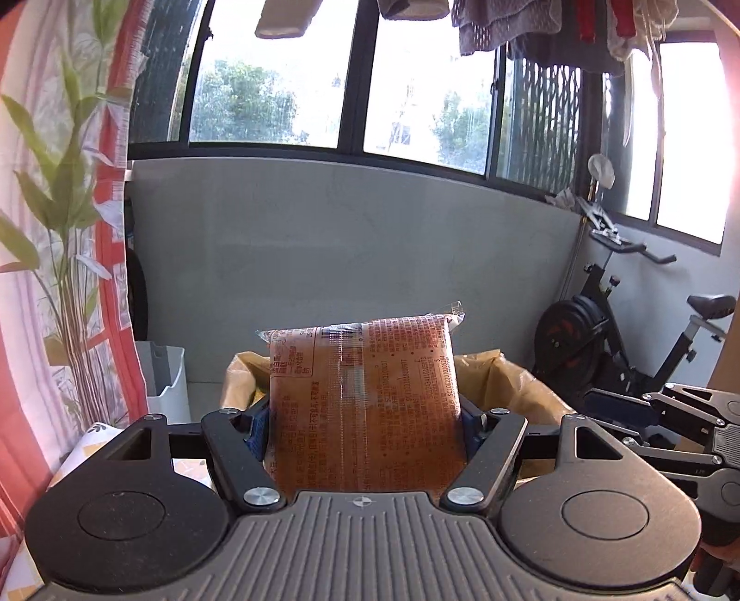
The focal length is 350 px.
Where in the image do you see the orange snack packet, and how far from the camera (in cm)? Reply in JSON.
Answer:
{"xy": [365, 407], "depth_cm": 11.8}

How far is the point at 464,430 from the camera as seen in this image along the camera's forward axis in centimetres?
11.0

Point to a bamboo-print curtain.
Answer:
(60, 230)

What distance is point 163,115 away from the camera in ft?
3.772

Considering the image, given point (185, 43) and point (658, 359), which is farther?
point (658, 359)

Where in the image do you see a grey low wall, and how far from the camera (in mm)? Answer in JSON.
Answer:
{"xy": [347, 230], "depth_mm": 1388}

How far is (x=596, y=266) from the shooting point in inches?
53.11

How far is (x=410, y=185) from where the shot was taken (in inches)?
54.54

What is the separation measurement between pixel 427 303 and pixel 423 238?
310mm

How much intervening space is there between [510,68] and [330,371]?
209.1cm

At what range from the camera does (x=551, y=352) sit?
159.1 centimetres

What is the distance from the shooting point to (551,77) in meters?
1.556

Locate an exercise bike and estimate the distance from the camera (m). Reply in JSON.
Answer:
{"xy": [615, 333], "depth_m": 1.238}

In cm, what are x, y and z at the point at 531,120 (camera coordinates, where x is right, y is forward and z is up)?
(98.4, 162.6, 112.8)

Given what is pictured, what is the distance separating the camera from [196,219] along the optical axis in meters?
1.207

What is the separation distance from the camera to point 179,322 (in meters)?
1.315

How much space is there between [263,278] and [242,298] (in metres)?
0.124

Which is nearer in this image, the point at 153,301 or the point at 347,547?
the point at 347,547

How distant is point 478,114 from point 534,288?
38.56 inches

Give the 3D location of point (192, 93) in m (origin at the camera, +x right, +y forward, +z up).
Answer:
(-0.727, 1.118, 0.933)
